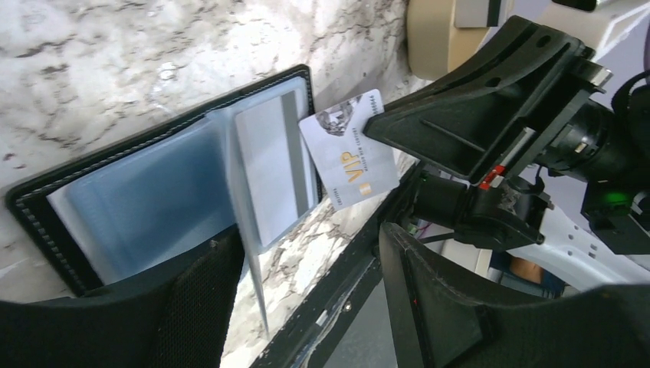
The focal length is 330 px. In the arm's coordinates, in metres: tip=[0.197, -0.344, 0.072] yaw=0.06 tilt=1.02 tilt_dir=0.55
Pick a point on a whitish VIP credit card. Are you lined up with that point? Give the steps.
Whitish VIP credit card: pixel (352, 159)
Spot straight below the gripper: (234, 199)
Error right in the picture ≈ 0.089 m
Error up in the picture ≈ -0.001 m
Picture right, in the arm's axes = (cos(yaw), sin(yaw)) = (cos(0.06), sin(0.06)) = (0.998, 0.060)
Picture up, in the arm's axes = (-sin(yaw), cos(yaw)) = (-0.060, 0.998)
Move = error right · picture right + error up · picture up = 0.089 · (0.998, 0.060) + (-0.001) · (-0.060, 0.998) = (0.089, 0.004) m
Target = tip + move = (0.197, -0.344) + (0.089, 0.004) = (0.286, -0.340) m
Length of the move = √(0.089² + 0.004²) = 0.089 m
Lined up (within 0.02 m)? 0.089 ≥ 0.02, so no
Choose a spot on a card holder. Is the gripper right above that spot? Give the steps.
Card holder: pixel (215, 170)
Spot straight below the gripper: (234, 199)
Error right in the picture ≈ -0.005 m
Error up in the picture ≈ 0.017 m
Picture right, in the arm's axes = (cos(yaw), sin(yaw)) = (cos(0.06), sin(0.06)) = (0.998, 0.060)
Picture up, in the arm's axes = (-sin(yaw), cos(yaw)) = (-0.060, 0.998)
Move = error right · picture right + error up · picture up = -0.005 · (0.998, 0.060) + 0.017 · (-0.060, 0.998) = (-0.006, 0.017) m
Target = tip + move = (0.197, -0.344) + (-0.006, 0.017) = (0.191, -0.327) m
Length of the move = √((-0.006)² + 0.017²) = 0.018 m
Lined up (within 0.02 m)? 0.018 < 0.02, so yes
